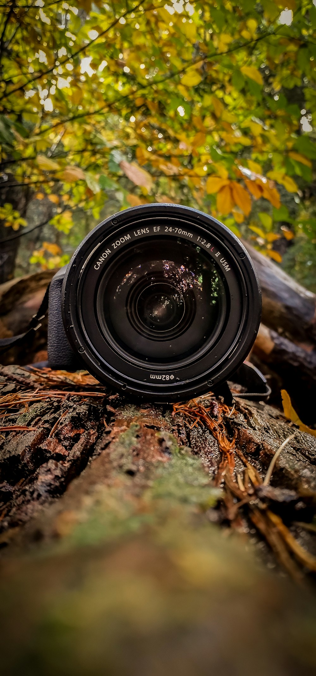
1. Is the width of the front lens element above 4 inches?
no
2. depth from camera for the camera grip
The depth is 10.1 inches.
